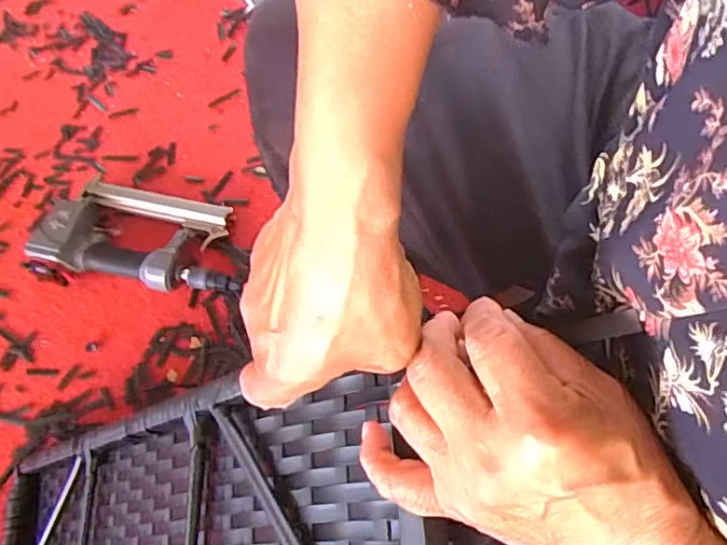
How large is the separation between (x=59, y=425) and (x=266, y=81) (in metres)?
0.551

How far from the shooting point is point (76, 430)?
2.371 ft

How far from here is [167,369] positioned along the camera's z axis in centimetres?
75.6

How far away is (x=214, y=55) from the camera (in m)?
0.958

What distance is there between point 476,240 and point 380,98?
0.183 metres

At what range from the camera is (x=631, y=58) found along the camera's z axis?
0.341 meters

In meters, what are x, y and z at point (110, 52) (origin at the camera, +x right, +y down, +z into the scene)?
(-0.433, -0.375, 1.001)

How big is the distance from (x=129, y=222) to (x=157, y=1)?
18.03 inches

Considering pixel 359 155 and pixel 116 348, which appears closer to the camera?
pixel 359 155

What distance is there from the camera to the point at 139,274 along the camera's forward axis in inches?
30.22

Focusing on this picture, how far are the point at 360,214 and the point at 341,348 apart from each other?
0.054 m

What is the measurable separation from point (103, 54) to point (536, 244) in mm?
930

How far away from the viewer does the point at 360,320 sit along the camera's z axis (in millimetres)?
207

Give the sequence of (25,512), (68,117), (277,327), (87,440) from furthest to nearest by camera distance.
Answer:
(68,117), (25,512), (87,440), (277,327)

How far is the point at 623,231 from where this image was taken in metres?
0.213

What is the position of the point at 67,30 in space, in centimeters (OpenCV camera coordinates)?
(-52.0, -42.5, 102.7)

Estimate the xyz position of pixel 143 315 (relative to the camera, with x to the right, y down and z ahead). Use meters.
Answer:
(-0.296, 0.058, 0.786)

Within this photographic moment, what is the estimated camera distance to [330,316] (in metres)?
0.208

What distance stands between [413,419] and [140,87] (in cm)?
90.4

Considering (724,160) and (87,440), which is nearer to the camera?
(724,160)

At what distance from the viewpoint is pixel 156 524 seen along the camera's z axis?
44.4 cm

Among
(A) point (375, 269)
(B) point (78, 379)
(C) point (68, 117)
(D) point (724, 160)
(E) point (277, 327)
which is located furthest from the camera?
(C) point (68, 117)
